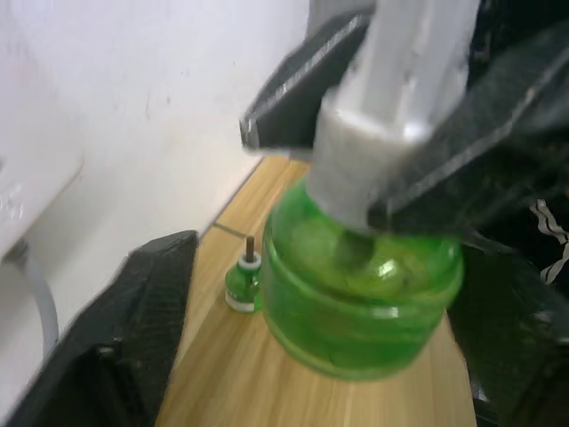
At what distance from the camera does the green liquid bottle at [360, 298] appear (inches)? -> Around 2.8 inches
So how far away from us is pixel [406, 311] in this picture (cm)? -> Around 7.3 centimetres
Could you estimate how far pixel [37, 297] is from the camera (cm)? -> Around 19.1 centimetres
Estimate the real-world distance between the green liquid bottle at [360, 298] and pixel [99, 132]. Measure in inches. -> Around 8.5 inches
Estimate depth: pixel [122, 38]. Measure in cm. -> Around 22.6 centimetres
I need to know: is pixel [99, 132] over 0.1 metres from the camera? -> Yes
